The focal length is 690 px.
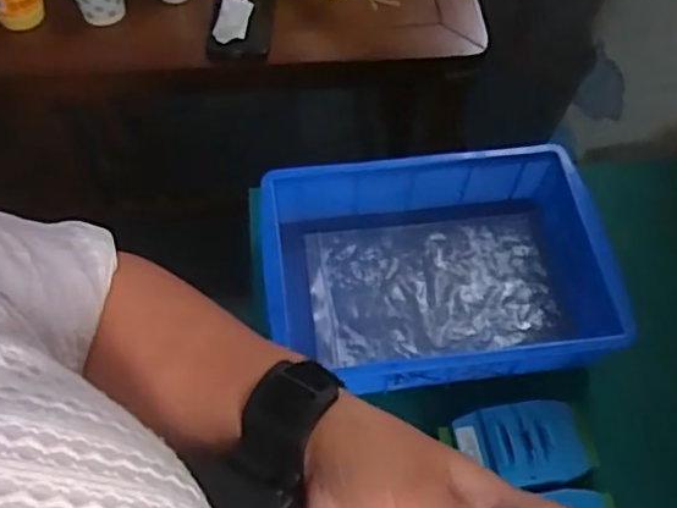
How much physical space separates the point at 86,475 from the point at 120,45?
2.505ft

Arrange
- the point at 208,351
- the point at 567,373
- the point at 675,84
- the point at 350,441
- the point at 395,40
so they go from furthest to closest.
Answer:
the point at 675,84 → the point at 395,40 → the point at 567,373 → the point at 208,351 → the point at 350,441

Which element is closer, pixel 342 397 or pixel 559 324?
pixel 342 397

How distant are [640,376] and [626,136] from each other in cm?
47.2

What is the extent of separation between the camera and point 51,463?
0.711 feet

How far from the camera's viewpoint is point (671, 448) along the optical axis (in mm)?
665

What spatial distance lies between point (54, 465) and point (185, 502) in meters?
0.05

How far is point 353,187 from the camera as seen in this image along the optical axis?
0.66 m

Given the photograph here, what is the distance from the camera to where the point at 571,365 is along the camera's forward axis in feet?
2.04

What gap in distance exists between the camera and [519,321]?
2.129 ft

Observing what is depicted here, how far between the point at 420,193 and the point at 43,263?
0.43 meters

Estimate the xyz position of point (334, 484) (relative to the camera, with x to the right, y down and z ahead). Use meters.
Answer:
(-0.002, 0.095, 0.295)

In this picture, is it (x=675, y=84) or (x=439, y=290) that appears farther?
(x=675, y=84)

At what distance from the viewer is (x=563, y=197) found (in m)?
0.69

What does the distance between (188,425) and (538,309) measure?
0.41 m

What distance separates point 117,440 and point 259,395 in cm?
8.8

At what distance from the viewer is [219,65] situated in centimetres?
83.1

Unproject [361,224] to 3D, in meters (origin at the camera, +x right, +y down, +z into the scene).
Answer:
(0.023, -0.031, 0.707)

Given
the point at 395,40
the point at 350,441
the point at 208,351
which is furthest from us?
the point at 395,40

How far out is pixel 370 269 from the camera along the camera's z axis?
2.197 ft

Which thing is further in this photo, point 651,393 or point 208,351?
point 651,393

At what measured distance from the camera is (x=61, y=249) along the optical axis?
34.1 centimetres

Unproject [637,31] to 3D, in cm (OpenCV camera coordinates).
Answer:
(43.2, -32.4, 99.5)
